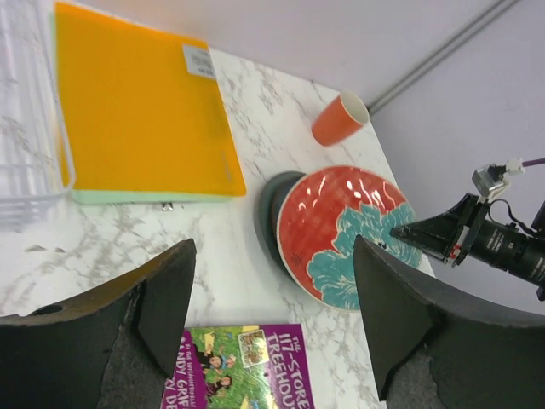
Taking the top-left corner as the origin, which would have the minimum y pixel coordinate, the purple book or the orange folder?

the orange folder

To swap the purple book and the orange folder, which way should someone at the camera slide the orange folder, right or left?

right

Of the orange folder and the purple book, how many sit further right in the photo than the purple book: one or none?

none

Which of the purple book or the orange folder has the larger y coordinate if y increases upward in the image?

the orange folder

